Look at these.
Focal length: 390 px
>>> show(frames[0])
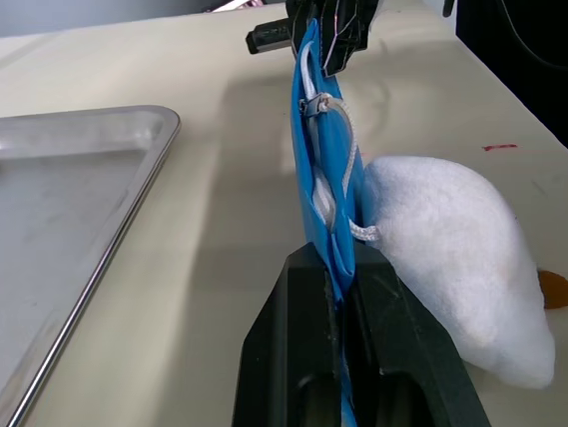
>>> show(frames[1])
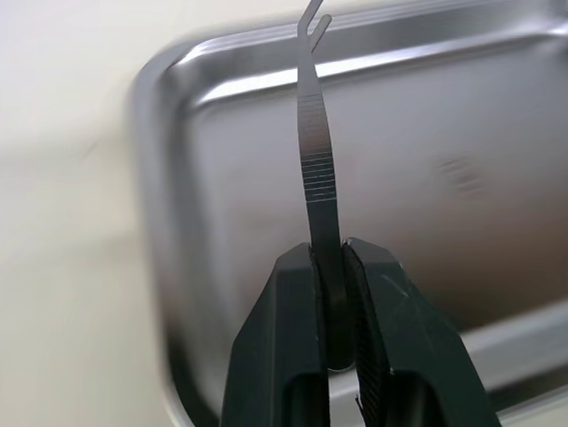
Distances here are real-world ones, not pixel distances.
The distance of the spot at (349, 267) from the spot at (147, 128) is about 17.2cm.
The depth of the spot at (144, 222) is 18.2cm.
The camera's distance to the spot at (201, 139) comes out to 21.0cm.
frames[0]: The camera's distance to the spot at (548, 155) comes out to 22.3cm.
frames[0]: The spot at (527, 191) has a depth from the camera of 20.3cm.
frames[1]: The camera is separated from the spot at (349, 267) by 8.2cm.
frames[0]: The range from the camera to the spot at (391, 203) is 10.8cm.
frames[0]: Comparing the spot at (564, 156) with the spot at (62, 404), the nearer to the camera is the spot at (62, 404).
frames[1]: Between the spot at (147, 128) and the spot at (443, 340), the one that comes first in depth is the spot at (443, 340).
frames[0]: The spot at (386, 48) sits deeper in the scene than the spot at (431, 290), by 29.3cm.
